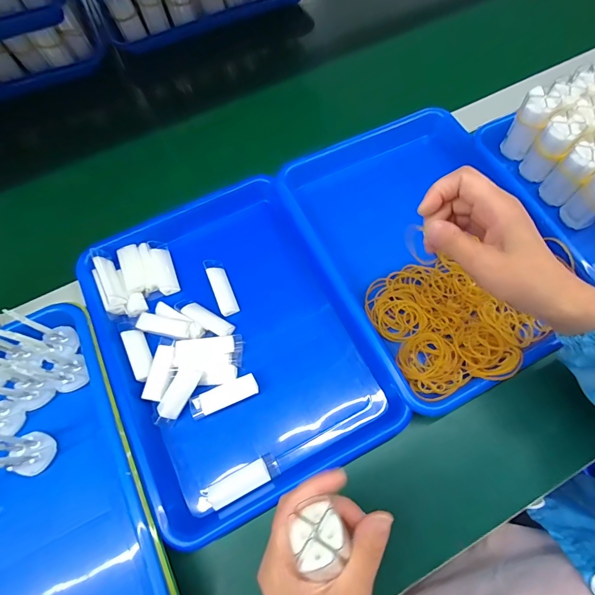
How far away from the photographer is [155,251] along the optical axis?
43.2 cm

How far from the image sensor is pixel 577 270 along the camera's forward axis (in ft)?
1.162

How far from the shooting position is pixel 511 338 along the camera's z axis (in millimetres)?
331

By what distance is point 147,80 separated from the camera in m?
0.699

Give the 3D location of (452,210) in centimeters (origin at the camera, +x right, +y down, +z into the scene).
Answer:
(12.8, -6.9, 28.2)

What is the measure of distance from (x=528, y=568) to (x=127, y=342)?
1.341ft

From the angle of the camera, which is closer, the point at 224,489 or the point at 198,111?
the point at 224,489

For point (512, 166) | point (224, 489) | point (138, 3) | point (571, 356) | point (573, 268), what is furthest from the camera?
point (138, 3)

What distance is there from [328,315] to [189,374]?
154 millimetres

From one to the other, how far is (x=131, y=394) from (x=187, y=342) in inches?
2.77

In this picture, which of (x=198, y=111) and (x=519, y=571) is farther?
(x=198, y=111)

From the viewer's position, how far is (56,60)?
59.0 cm

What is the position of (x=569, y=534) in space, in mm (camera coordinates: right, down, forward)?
(215, 188, 243)

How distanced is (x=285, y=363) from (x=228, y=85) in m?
0.610

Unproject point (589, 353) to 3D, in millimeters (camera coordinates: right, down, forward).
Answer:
(228, 44, 248)

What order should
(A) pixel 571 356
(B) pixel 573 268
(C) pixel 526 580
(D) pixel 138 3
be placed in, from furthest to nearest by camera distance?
1. (D) pixel 138 3
2. (B) pixel 573 268
3. (A) pixel 571 356
4. (C) pixel 526 580

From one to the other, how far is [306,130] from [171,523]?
0.905 m

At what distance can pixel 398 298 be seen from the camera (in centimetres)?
37.6

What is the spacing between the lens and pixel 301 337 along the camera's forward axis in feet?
1.263

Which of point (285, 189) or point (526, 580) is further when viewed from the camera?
point (285, 189)

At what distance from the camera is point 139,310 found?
16.07 inches

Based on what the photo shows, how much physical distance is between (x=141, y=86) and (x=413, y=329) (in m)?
0.668

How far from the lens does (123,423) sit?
0.338 meters
